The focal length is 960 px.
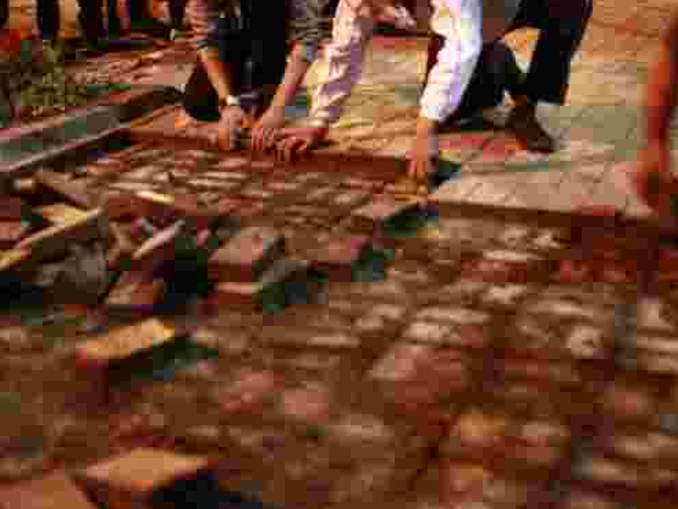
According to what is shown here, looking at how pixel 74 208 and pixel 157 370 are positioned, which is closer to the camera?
pixel 157 370

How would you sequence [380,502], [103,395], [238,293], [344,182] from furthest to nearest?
[344,182] → [238,293] → [103,395] → [380,502]

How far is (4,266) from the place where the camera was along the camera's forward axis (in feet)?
9.93

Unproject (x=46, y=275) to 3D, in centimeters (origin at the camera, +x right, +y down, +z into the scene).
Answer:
(-98, 7, 320)

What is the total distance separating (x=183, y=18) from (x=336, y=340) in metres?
5.89

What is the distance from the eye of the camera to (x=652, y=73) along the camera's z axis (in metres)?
3.16

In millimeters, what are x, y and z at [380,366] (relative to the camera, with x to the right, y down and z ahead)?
(112, 304, 2576)

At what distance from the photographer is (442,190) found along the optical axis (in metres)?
3.98

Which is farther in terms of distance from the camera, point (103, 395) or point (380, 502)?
point (103, 395)

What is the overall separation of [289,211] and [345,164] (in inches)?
25.8

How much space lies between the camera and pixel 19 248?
315cm

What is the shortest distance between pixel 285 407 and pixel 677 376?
1043 mm

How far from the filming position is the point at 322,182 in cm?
429

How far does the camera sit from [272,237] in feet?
10.6

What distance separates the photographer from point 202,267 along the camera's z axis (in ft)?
10.3

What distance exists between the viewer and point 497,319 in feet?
9.42

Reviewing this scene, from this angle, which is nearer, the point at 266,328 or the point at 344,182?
the point at 266,328

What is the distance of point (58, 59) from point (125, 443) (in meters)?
4.17

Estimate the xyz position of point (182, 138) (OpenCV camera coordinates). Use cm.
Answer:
(-79, -58, 484)

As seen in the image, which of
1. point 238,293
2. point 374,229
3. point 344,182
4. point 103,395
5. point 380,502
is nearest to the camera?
point 380,502

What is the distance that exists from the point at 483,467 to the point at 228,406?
67cm

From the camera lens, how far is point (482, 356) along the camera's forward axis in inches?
104

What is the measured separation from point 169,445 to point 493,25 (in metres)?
3.06
